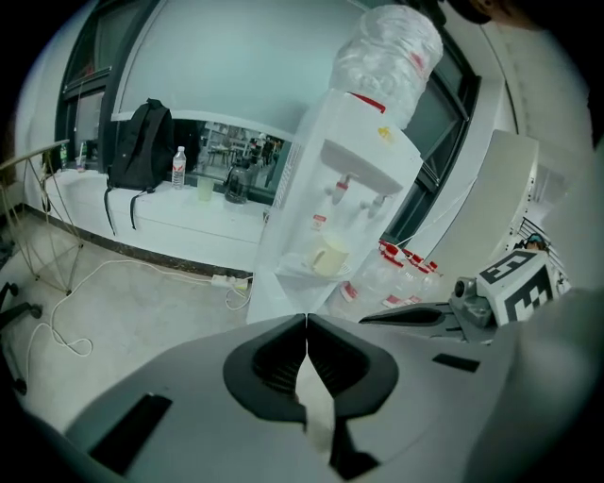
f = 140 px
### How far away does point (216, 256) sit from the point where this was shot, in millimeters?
Approximately 637 mm.

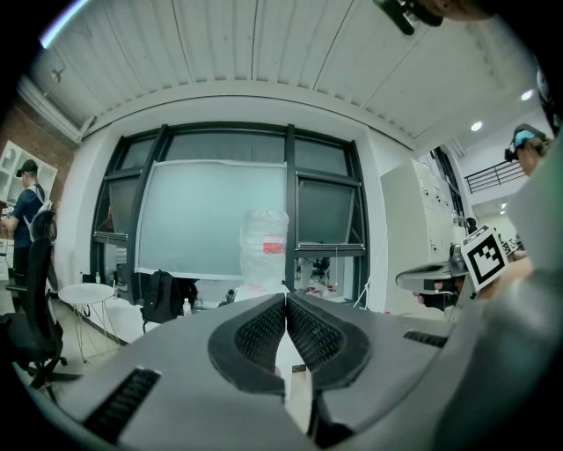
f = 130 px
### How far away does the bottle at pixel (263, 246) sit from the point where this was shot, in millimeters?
Approximately 664 mm.

